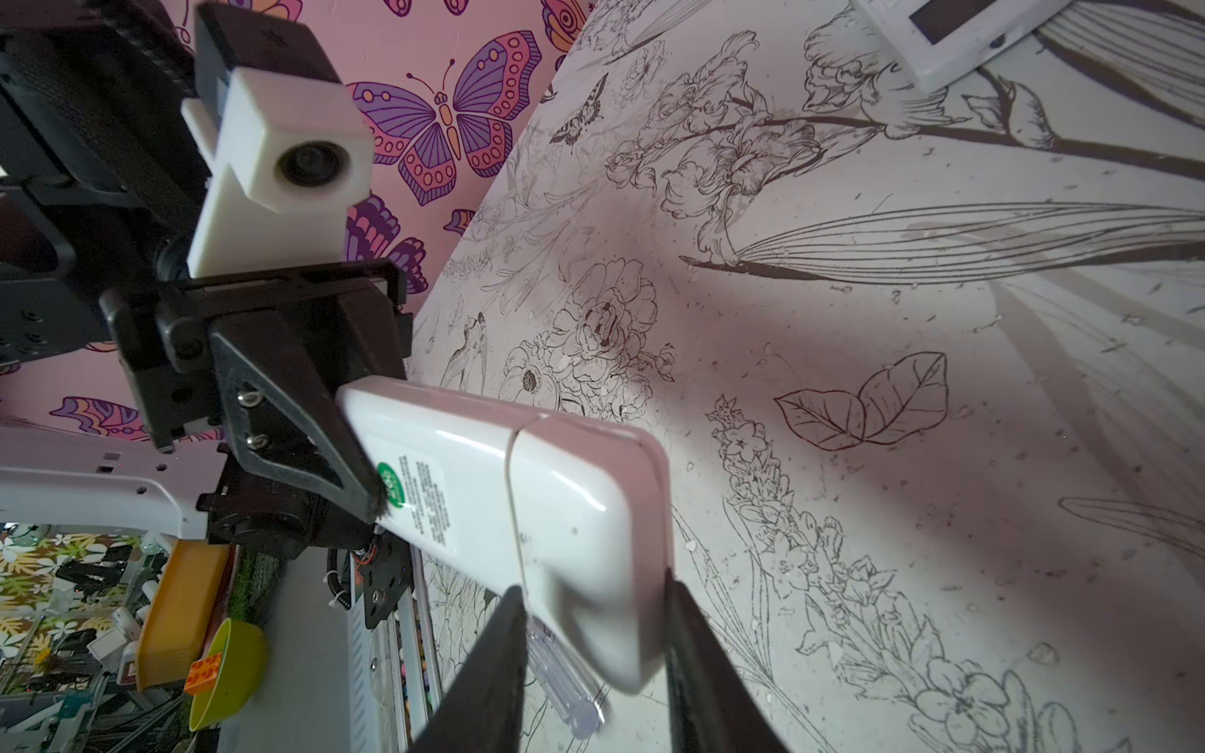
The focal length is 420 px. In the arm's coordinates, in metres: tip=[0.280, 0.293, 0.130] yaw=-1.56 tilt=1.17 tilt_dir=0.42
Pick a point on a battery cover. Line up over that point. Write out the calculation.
Battery cover: pixel (587, 521)
Where the gripper would land: (587, 609)
Gap right in the image ≈ 0.011 m
Gap up in the image ≈ 0.014 m
Image right, in the arm's axes = (cos(yaw), sin(yaw)) = (cos(-1.56), sin(-1.56)) = (0.011, -1.000)
Image up, in the arm's axes = (-sin(yaw), cos(yaw)) = (1.000, 0.011)
Move = gap right * image right + gap up * image up = 0.011 * (0.011, -1.000) + 0.014 * (1.000, 0.011) = (0.014, -0.011) m
Goal = tip + move = (0.280, 0.293) + (0.014, -0.011) = (0.294, 0.282) m
Length of the move = sqrt(0.014^2 + (-0.011)^2) = 0.018 m
Lined up already (within 0.02 m)? 0.018 < 0.02, so yes
